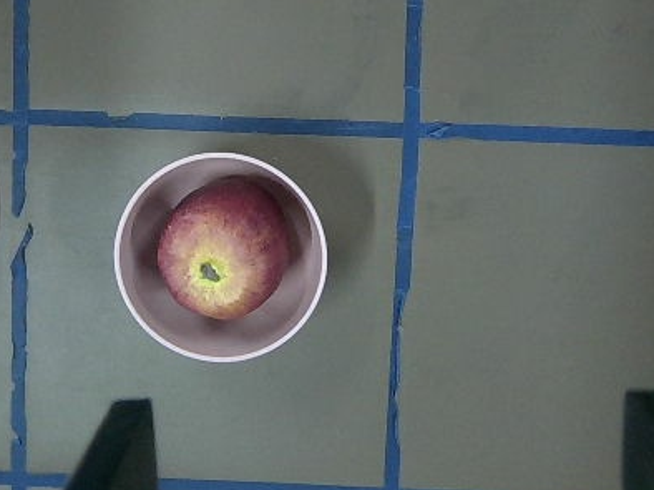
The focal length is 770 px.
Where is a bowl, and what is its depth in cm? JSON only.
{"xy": [196, 336], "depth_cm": 45.0}
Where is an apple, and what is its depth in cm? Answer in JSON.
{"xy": [226, 240], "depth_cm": 41.9}
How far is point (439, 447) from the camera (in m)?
0.490
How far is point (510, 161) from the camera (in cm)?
47.4
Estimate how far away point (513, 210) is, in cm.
47.6
